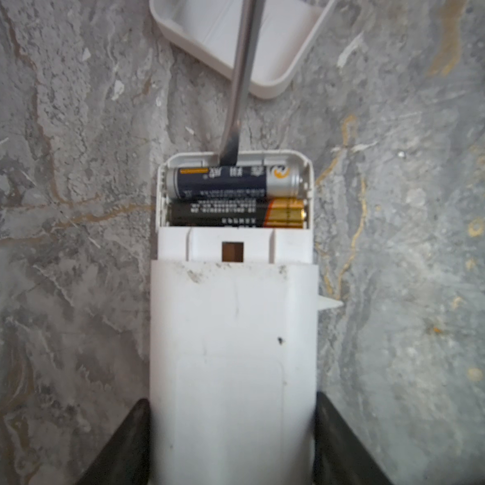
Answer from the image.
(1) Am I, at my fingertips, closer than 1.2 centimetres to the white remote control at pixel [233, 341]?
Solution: nope
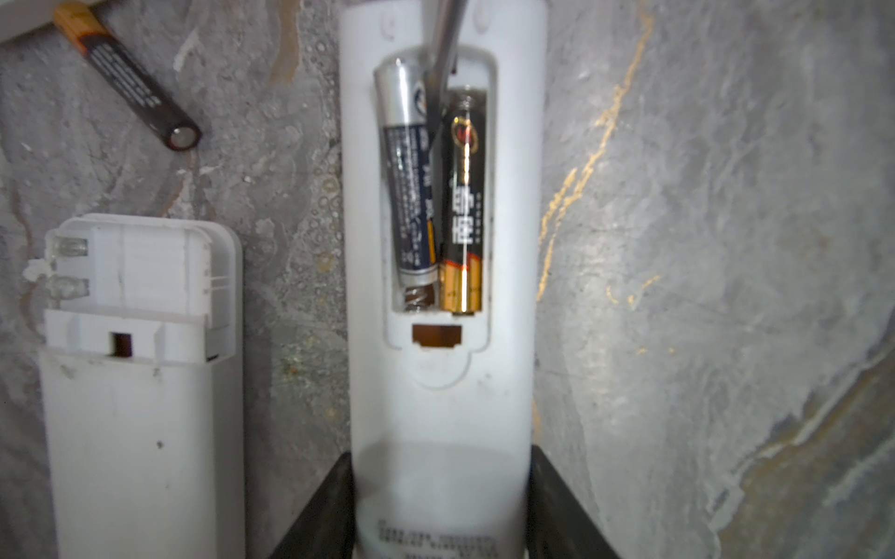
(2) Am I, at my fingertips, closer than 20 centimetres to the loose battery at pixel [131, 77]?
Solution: yep
